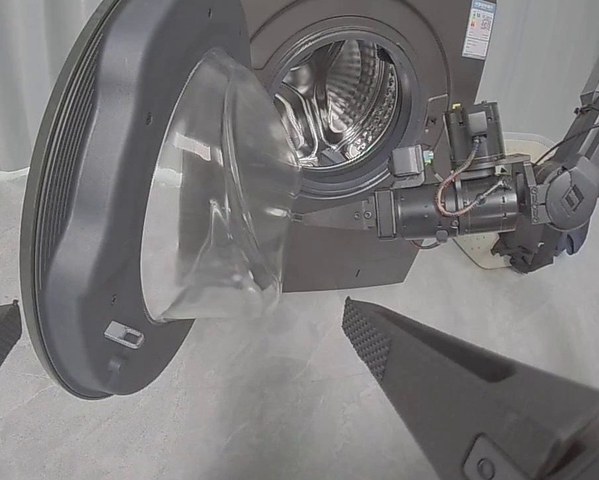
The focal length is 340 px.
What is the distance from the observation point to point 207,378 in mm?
677

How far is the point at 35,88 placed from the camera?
2.644ft

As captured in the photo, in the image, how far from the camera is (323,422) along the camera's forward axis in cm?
67.2

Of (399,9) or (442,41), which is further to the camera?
(442,41)

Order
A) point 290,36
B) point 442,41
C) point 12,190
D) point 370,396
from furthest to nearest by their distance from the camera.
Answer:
point 12,190
point 370,396
point 442,41
point 290,36

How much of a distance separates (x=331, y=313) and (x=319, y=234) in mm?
222

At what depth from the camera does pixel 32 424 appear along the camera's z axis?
18.99 inches

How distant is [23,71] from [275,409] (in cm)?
118.2

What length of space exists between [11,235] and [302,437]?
0.895m

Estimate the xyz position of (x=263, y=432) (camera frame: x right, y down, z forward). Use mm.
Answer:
(-45, 353, 629)

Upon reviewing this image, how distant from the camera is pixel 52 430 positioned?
49.3cm

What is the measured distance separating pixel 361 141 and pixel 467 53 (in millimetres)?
272

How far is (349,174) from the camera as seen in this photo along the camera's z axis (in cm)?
70.9

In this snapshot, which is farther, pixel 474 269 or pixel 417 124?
pixel 474 269

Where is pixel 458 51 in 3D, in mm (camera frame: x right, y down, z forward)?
(320, -322, 590)

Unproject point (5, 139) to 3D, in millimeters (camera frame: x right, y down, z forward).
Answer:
(-999, -297, 857)

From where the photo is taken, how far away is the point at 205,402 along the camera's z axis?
2.095 feet

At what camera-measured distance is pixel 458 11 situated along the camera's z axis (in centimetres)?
54.0

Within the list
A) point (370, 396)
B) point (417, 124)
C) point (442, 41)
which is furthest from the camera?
point (370, 396)

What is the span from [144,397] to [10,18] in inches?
44.55

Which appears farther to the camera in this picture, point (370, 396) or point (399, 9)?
point (370, 396)

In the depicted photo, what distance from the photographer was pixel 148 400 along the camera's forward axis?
603 millimetres

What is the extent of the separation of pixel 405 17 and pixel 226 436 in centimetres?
78.3
